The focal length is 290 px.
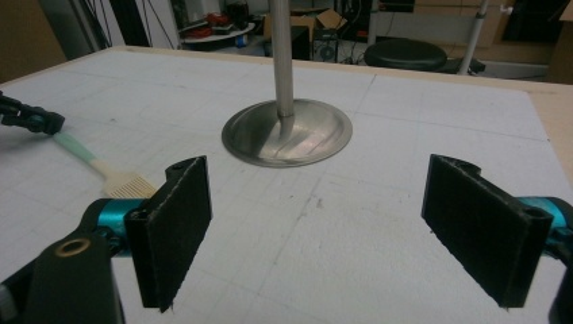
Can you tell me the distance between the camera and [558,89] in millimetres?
383

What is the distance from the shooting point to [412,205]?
0.760ft

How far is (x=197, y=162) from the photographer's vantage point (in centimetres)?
9.3

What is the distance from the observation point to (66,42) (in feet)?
6.520

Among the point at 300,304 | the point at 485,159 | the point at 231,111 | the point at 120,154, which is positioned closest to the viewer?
the point at 300,304

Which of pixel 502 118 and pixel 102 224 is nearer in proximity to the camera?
pixel 102 224

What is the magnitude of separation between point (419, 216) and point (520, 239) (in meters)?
0.171

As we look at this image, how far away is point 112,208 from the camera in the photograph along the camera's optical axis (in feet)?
0.248

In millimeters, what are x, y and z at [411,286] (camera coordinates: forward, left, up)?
(179, -77, -77)

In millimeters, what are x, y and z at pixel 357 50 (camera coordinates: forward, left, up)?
(2464, -597, 934)

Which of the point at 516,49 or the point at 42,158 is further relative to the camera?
the point at 516,49

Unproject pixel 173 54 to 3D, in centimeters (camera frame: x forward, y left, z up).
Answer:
(60.4, 23.3, 22.1)

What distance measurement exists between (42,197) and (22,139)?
14.6cm

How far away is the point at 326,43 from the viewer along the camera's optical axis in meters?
1.732

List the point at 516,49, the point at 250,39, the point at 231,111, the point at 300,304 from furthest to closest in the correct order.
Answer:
1. the point at 250,39
2. the point at 516,49
3. the point at 231,111
4. the point at 300,304

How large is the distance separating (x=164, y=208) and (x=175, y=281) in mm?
20

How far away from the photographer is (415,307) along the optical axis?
0.169 m

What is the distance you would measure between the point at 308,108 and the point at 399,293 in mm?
236

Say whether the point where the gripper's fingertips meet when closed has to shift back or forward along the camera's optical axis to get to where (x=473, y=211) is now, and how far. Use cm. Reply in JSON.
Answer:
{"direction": "back", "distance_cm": 3.5}

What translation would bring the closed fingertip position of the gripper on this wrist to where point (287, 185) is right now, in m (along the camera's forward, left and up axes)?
(0.147, 0.008, -0.015)

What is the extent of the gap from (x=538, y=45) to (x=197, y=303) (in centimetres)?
260.1

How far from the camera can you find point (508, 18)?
193.9cm

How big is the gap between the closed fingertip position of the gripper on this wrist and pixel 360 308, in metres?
0.104

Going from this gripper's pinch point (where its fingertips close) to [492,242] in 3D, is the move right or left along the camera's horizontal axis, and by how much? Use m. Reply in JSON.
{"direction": "right", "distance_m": 0.041}

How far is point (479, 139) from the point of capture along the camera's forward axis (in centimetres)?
29.9

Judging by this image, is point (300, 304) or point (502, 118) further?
point (502, 118)

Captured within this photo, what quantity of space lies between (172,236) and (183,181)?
0.051 feet
